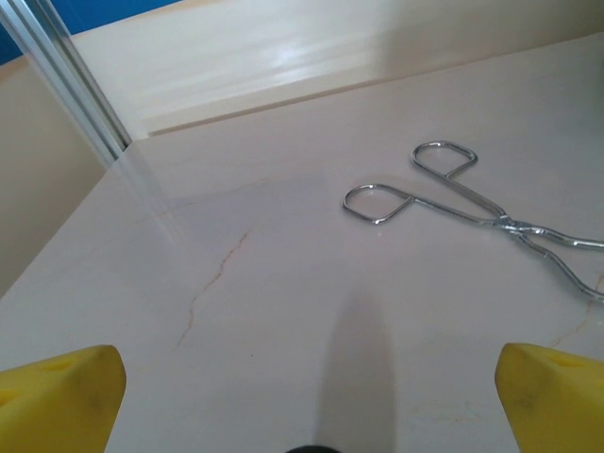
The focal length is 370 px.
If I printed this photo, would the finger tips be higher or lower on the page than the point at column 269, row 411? higher
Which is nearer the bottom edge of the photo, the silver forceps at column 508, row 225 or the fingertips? the fingertips
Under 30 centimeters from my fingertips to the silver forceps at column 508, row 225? yes
